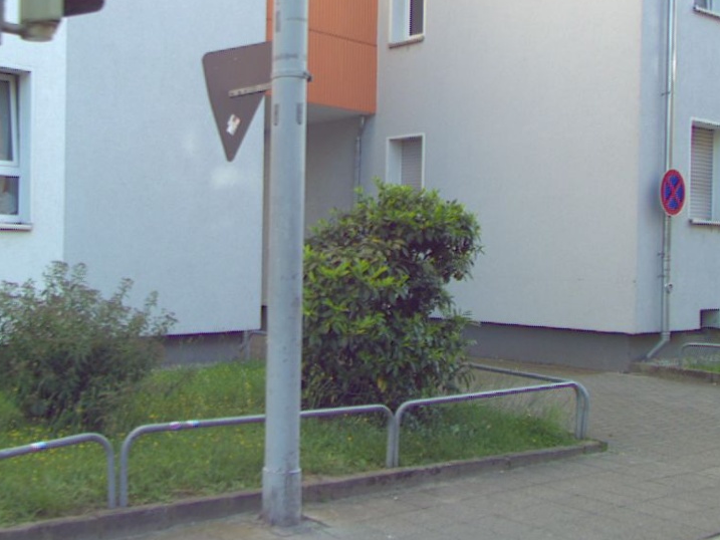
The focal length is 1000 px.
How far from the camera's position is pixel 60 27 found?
3.86 meters

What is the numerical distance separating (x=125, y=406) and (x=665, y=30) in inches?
381

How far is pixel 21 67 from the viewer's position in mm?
9620

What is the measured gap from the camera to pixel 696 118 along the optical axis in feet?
47.3

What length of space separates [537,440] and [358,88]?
9.16m

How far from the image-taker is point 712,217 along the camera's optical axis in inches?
579

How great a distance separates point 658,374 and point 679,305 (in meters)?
1.37

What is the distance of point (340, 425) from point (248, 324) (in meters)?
4.69

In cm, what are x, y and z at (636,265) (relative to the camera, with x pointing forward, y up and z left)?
(1351, 6, -341)

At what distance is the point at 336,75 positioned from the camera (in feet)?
51.5

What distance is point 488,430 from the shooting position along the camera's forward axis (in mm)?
7951

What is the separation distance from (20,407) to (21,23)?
3634mm

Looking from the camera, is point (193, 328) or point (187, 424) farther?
point (193, 328)

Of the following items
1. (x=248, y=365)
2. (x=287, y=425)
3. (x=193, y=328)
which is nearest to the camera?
(x=287, y=425)

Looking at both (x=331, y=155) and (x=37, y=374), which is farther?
(x=331, y=155)

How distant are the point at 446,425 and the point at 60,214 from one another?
14.8ft

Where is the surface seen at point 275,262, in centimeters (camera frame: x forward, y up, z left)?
(559, 4, 49)

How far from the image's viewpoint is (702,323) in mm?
15020

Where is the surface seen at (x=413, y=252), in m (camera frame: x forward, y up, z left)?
(8.43, 0.14, -0.40)

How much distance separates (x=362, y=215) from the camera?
8.29 metres

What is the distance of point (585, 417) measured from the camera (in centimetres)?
973

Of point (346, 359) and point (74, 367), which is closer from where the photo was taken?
point (74, 367)

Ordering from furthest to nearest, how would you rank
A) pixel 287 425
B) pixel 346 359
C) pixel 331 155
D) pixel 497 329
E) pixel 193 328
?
pixel 331 155, pixel 497 329, pixel 193 328, pixel 346 359, pixel 287 425
